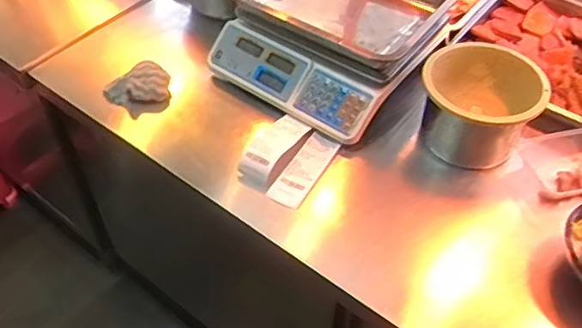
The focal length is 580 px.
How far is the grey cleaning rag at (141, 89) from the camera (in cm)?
105.3
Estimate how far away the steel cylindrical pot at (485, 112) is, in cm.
95.4
